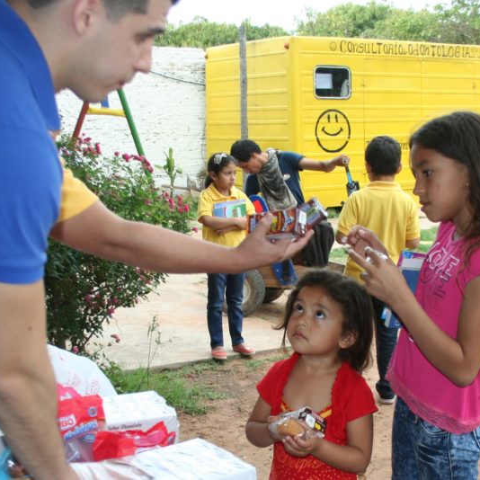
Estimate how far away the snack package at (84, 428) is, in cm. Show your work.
Opposite edges: (81, 395), (81, 461)
Real span: about 21.3 cm
Span in pixels = 461 - 395 = 66 px
Focal length: about 700 px
Depth = focal length * real span / span in pixels = 700 * 21.3 / 66 = 225.9 cm
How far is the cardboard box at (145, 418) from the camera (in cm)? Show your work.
Opposite edges: (102, 405), (178, 420)
Real span: about 27.9 cm
Span in pixels = sqrt((178 - 102)^2 + (420 - 405)^2) = 77 px
Depth = focal length * real span / span in pixels = 700 * 27.9 / 77 = 253.6 cm
